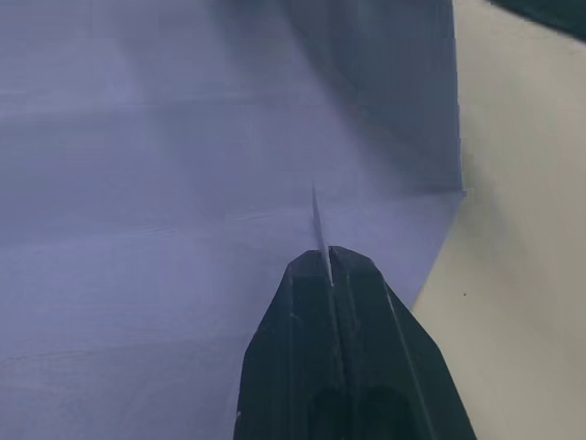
Q1. What is the distance between the camera and point (x=119, y=351), in cm? Just the number.
A1. 9.3

Q2. What is the distance between the camera and point (x=338, y=307), in cm? Just the number.
A2. 6.9

Q3. What is the distance between the camera and point (x=152, y=321), in cm? Just the number.
A3. 9.7

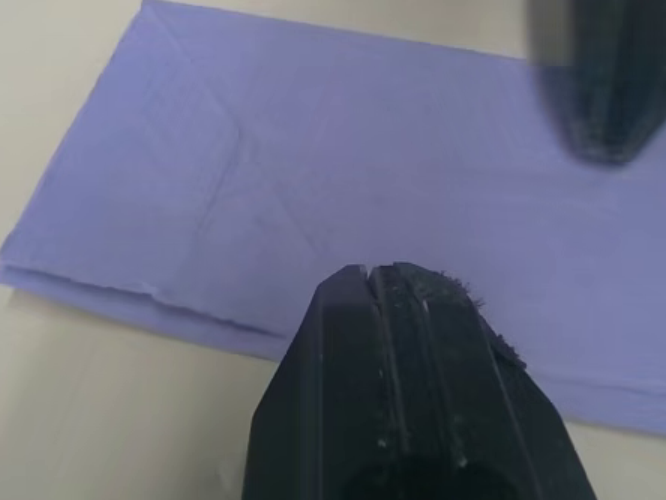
Q4. What is the distance between the camera and point (x=455, y=96), in cm? Just the number.
A4. 12.1

Q5. What is the distance between the camera and point (x=387, y=149), in cm? Just the number.
A5. 11.5

Q6. What is the distance between the camera and point (x=42, y=317), in cm? Just the number.
A6. 10.2

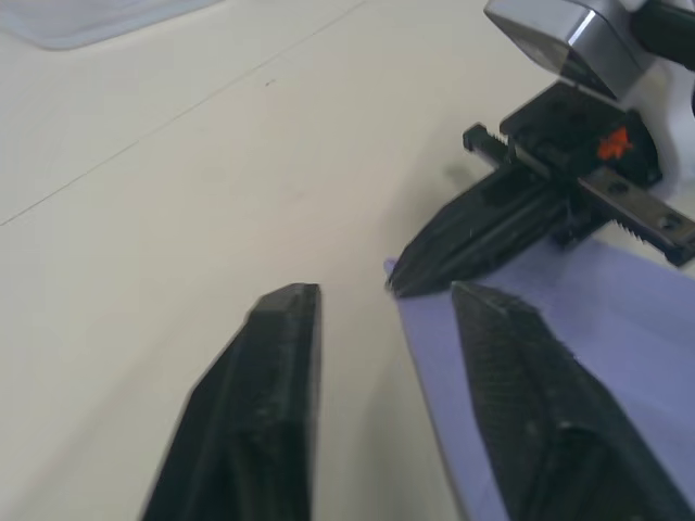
Q7. What is the distance between the camera and point (x=558, y=361), in cm? Just the number.
A7. 6.5

Q8. What is the distance between the camera and point (x=253, y=385), in cm? Just the number.
A8. 6.0

Q9. What is the distance between the camera and point (x=611, y=132), in cm? Just the number.
A9. 15.3

